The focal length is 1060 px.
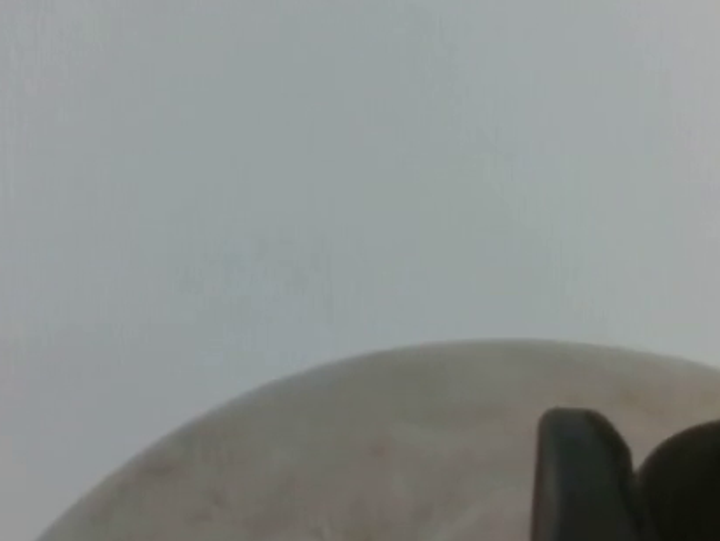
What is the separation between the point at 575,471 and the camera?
9.7 cm

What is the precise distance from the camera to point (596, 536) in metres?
0.086

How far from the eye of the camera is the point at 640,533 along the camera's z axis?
86mm

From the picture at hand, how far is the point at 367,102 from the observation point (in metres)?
0.305
